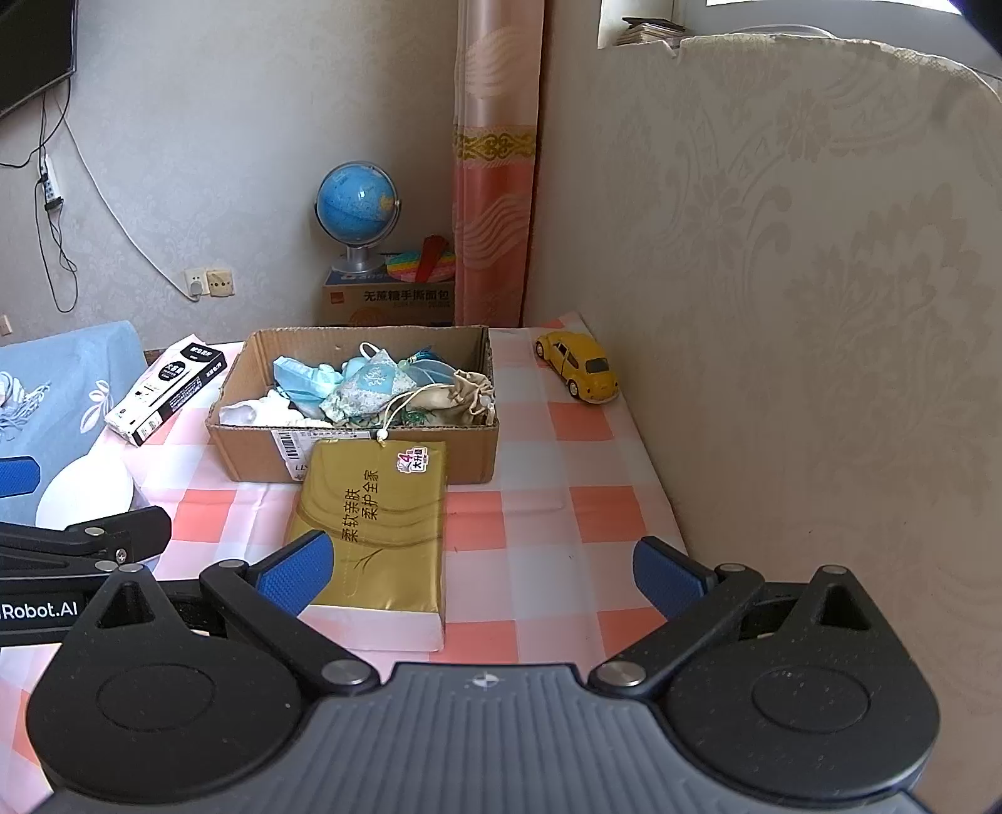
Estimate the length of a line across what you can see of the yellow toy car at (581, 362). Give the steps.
True size ≈ 5.3 cm
Endpoints: (562, 379), (601, 345)
Size in the image = √((601 − 562)² + (379 − 345)²) = 52 px
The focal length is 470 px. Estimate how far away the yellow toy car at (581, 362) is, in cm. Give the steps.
Distance = focal length × true size ÷ size in the image = 470 × 5.3 ÷ 52 = 47.9 cm
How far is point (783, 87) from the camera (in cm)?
17.5
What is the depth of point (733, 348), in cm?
28.1
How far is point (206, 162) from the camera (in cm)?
97.3
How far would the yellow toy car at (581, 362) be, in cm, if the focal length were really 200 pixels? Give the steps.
Distance = focal length × true size ÷ size in the image = 200 × 5.3 ÷ 52 = 20.4 cm
